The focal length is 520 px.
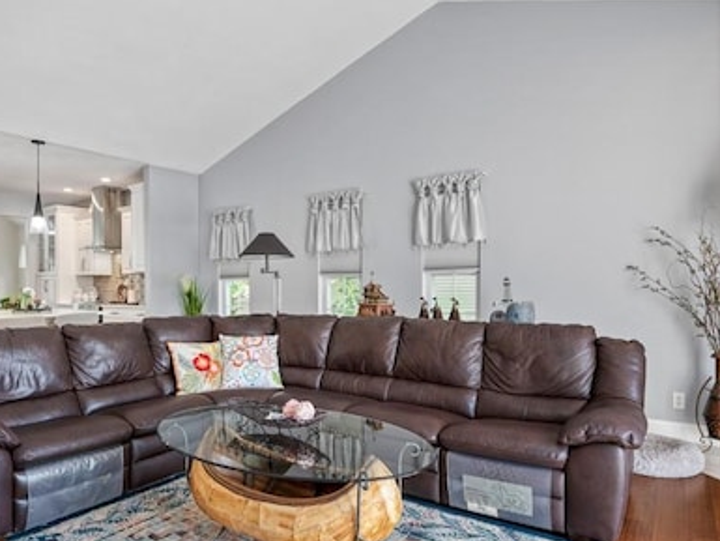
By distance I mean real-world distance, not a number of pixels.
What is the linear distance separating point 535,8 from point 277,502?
14.6 ft

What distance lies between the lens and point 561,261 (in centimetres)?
439

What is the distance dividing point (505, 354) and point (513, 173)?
6.43ft

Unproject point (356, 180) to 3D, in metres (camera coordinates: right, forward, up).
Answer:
(-0.06, 5.50, 0.94)

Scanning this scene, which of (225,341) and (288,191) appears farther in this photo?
(288,191)

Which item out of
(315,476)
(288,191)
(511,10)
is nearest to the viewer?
(315,476)

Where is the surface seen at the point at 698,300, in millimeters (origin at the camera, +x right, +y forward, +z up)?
(2465, 3914, -227)

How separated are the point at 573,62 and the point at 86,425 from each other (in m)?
4.45

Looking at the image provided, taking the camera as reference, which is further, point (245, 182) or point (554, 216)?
point (245, 182)

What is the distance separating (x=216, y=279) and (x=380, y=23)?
361 cm

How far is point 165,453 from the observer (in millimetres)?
2996

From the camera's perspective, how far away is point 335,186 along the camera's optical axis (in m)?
5.65

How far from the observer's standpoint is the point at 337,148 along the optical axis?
567 cm

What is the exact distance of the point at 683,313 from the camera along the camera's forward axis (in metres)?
3.97

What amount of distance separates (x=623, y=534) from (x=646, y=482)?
0.86 metres

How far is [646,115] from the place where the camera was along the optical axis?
413cm

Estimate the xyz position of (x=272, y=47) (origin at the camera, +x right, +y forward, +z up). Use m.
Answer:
(-0.86, 4.97, 2.12)

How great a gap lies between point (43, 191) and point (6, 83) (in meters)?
3.92

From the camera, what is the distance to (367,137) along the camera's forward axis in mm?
5451

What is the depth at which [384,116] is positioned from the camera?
5350 millimetres

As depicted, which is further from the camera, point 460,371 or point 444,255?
point 444,255

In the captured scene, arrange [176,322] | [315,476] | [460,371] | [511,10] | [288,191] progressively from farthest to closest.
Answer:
[288,191] > [511,10] > [176,322] > [460,371] > [315,476]

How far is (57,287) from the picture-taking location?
24.9ft
